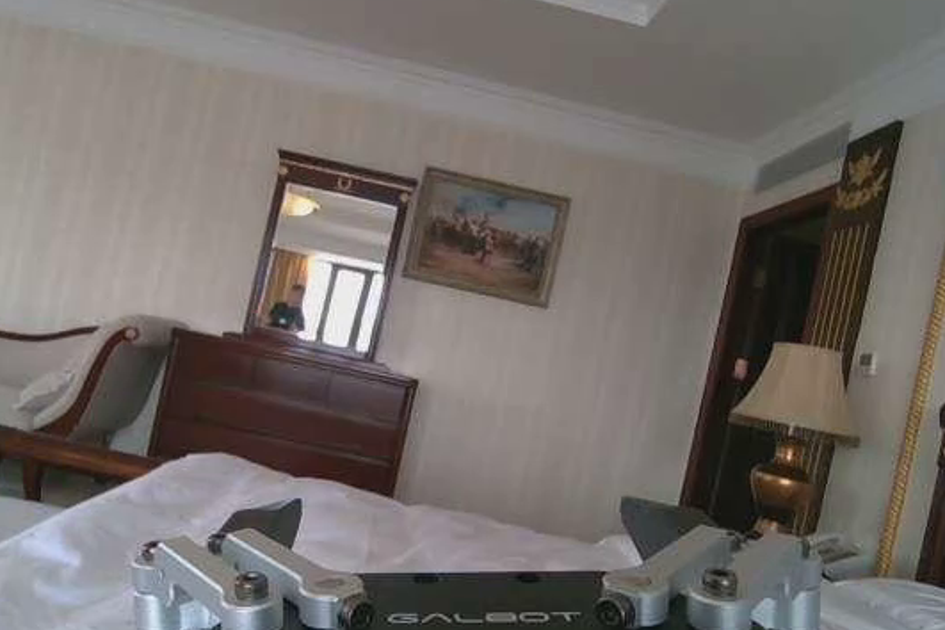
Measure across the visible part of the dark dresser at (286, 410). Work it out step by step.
True size ≈ 111.9 cm
Edge pixels: (162, 390), (406, 430)
Size in the image = √((406 − 162)² + (430 − 390)²) = 247 px
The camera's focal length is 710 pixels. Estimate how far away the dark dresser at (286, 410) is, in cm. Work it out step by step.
Distance = focal length × true size / size in the image = 710 × 111.9 / 247 = 321.7 cm
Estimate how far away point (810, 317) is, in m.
2.901
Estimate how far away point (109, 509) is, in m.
1.112
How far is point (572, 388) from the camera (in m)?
3.742
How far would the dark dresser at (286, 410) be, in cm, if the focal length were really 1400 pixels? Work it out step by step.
Distance = focal length × true size / size in the image = 1400 × 111.9 / 247 = 634.3 cm
